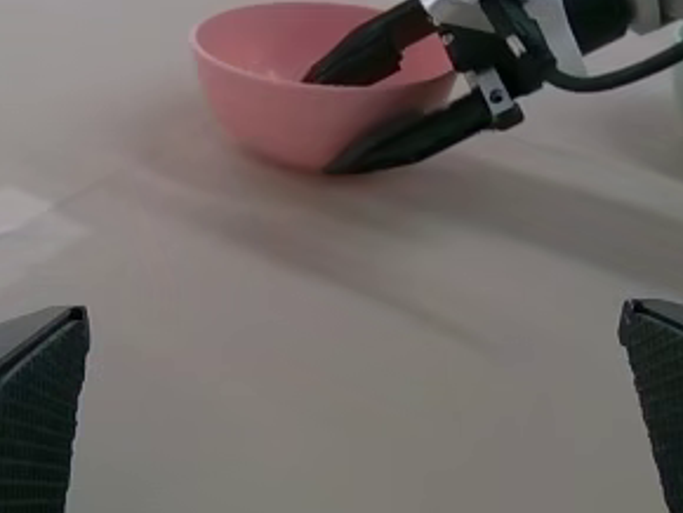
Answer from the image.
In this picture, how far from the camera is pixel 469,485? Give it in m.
0.280

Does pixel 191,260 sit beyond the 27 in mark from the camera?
No

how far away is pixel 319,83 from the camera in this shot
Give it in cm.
44.3

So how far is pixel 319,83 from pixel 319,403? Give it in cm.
18.8

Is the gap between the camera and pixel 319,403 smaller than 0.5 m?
Yes

